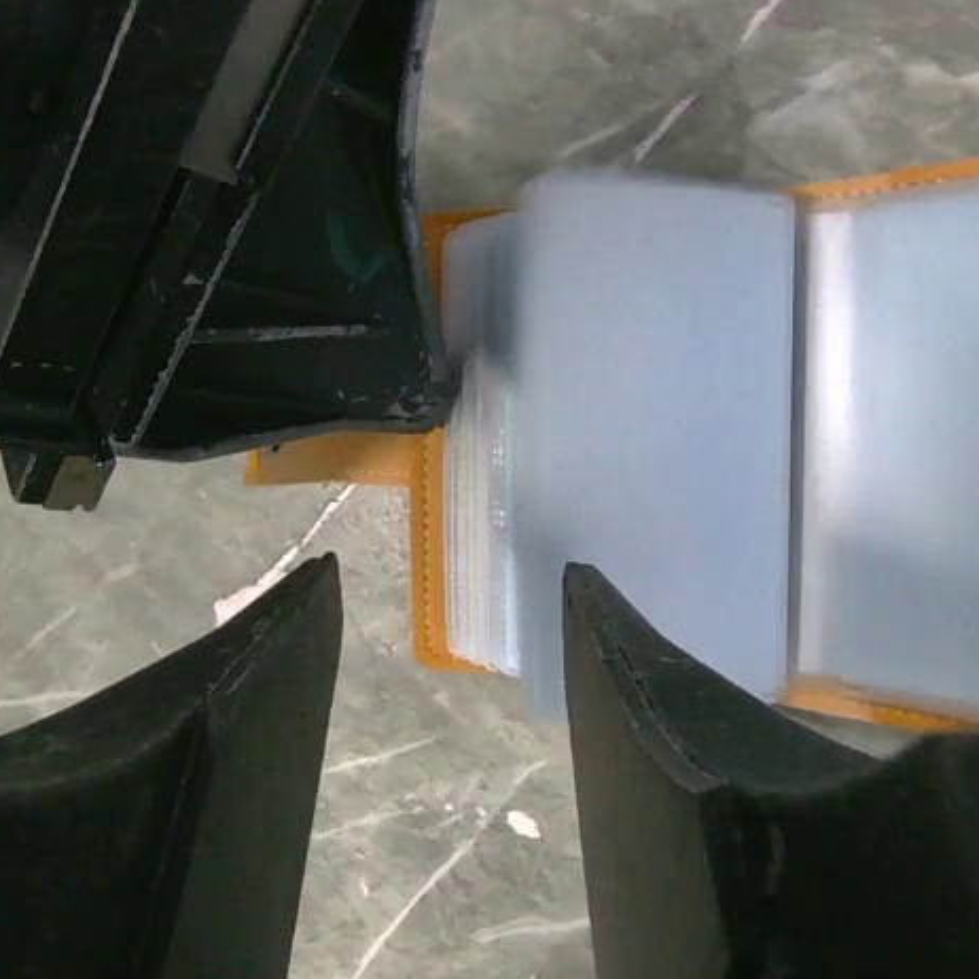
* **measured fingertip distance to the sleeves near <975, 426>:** 0.097 m
